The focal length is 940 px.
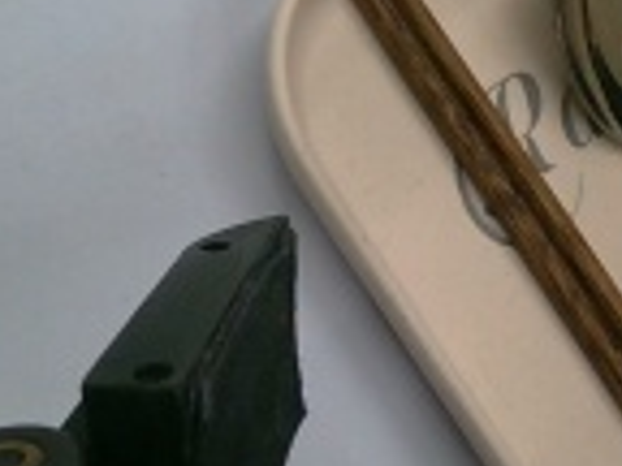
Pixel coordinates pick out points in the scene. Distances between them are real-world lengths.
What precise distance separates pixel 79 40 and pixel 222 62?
24 millimetres

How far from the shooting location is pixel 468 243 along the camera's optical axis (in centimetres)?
17.3

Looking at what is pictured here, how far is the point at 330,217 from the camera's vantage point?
0.161 metres

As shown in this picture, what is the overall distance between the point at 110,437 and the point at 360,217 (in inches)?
3.82

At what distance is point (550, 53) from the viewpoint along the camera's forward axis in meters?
0.191

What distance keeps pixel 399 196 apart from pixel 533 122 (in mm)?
36

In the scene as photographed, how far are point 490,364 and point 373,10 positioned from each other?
0.069m

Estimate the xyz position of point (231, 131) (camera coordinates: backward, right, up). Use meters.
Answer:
(-0.167, -0.013, 0.017)

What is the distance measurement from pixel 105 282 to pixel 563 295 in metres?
0.082

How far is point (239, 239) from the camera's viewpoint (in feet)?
0.333

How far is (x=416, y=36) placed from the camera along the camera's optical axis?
179 mm

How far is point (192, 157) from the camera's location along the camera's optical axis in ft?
0.537

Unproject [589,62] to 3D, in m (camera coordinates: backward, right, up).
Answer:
(-0.179, 0.055, 0.033)

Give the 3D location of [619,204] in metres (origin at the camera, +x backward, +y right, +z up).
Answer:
(-0.187, 0.064, 0.006)

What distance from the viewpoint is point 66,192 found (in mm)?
155

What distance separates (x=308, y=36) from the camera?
17.1 cm

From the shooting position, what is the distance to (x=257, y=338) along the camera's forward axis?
0.295 feet
